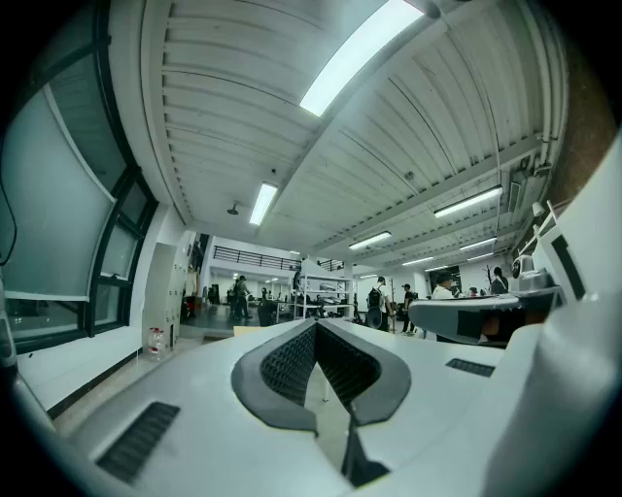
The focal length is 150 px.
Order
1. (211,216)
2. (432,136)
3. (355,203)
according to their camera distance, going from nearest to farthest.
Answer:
1. (432,136)
2. (355,203)
3. (211,216)

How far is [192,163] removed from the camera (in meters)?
1.536

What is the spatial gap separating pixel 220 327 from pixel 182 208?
2.896m

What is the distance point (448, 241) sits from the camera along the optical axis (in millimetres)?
3755

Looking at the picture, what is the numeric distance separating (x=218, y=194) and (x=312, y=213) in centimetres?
176.5

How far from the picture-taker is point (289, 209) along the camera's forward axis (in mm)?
2699

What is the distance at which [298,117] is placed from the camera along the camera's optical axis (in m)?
1.147

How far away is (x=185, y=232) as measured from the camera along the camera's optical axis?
294.0 cm

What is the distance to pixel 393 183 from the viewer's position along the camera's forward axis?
6.344ft

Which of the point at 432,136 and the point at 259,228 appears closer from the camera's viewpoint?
the point at 432,136

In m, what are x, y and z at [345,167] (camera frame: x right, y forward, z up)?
(0.412, 1.746, 1.058)

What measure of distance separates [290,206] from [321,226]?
969 mm

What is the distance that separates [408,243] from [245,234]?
4.523 m

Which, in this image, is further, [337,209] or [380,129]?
[337,209]

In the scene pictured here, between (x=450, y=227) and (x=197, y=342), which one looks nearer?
(x=197, y=342)

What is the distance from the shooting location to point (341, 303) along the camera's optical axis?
4.447 meters

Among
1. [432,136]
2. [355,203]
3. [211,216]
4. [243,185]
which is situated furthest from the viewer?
[211,216]

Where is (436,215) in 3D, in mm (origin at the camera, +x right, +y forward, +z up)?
(2049, 1999, 562)

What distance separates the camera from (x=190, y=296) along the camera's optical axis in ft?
10.866

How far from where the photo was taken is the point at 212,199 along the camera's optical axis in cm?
235.1

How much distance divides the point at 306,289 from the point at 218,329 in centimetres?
239.8

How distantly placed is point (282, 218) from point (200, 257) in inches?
184.50

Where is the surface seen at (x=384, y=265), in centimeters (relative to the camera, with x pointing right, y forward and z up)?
(270.8, 530.5, -65.0)
